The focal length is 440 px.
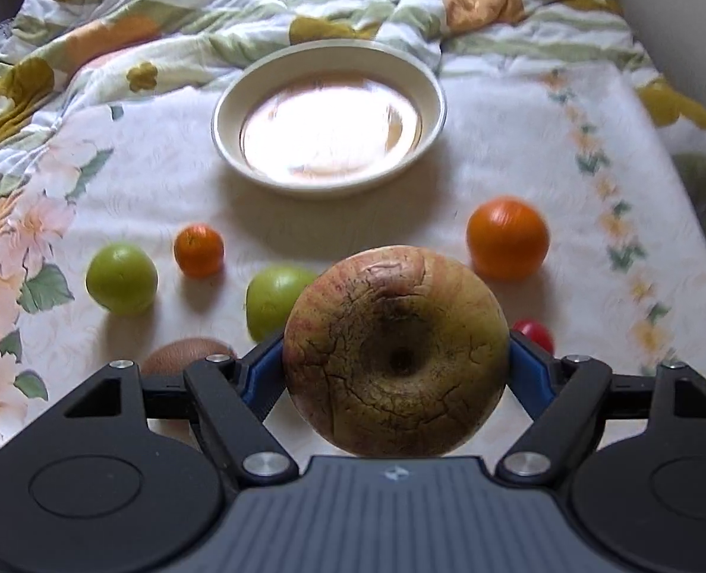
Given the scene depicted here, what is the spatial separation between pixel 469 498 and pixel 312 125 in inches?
14.18

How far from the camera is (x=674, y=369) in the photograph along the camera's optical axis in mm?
79

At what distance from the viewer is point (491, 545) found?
0.144ft

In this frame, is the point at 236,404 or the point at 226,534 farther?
the point at 236,404

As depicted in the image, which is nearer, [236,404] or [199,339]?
[236,404]

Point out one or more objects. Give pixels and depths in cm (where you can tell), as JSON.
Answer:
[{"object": "small mandarin", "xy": [199, 252], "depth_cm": 28.8}, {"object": "brown kiwi", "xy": [180, 353], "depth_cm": 24.1}, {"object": "flower-printed white cloth", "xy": [507, 145], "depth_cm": 35.2}, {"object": "shallow cream oval ceramic dish", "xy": [328, 183]}]

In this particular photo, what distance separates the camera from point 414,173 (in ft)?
1.119

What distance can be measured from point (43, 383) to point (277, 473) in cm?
31.0

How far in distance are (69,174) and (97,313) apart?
177mm

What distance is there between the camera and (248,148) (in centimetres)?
35.9

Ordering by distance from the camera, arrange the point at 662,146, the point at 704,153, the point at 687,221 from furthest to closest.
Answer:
1. the point at 704,153
2. the point at 662,146
3. the point at 687,221

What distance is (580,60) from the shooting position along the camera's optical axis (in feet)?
2.270

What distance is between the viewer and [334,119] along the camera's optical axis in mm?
369

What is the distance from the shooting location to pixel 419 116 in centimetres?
36.0

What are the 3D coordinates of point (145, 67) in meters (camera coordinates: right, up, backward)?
(-0.404, 0.396, -0.696)

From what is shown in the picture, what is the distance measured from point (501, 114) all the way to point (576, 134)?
0.075 meters

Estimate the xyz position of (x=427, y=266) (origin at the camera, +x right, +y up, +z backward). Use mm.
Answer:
(20, 5, -117)

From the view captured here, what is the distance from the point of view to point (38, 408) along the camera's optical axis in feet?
0.854
